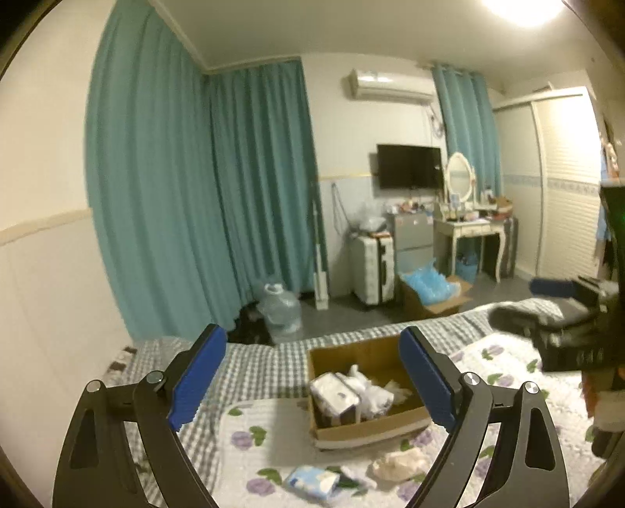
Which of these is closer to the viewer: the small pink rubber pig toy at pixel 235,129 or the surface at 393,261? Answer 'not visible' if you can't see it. not visible
Does the white tissue pack at pixel 336,393 lie farther from the camera than the surface at 231,133? Answer 'not visible' if you can't see it. No
What distance separates the open cardboard box at pixel 391,428 from the camera (m)? No need to be exact. Answer 'not visible' if you can't see it. Roughly 0.27 m
What's the spatial distance between the surface at 352,296 and the surface at 273,399 (m)? No need to be exact. Roughly 2.00 m
is the surface at 235,212 nearer to camera compared to the surface at 136,361 No
